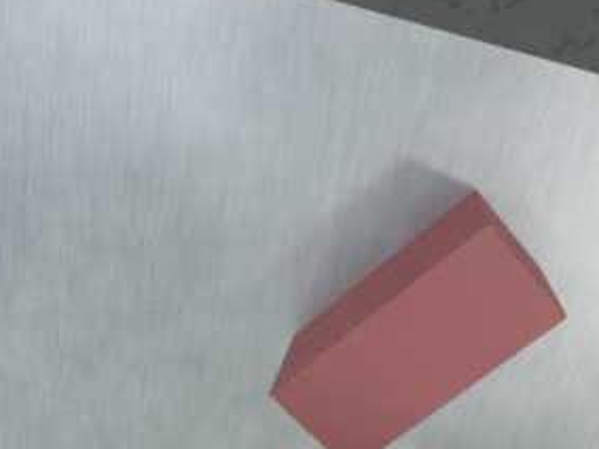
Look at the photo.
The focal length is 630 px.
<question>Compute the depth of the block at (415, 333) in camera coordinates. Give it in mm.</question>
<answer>I'd estimate 212 millimeters.</answer>
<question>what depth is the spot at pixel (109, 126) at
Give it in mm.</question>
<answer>Somewhere near 267 millimeters.</answer>
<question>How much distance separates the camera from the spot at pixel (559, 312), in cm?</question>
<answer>The spot at pixel (559, 312) sits about 20.1 centimeters away.</answer>
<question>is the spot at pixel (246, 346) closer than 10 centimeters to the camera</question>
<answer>no</answer>
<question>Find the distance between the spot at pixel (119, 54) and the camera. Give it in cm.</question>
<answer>About 25.8 centimeters from the camera.</answer>
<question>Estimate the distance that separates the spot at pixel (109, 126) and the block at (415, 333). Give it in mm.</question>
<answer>Straight line: 146 millimeters.</answer>
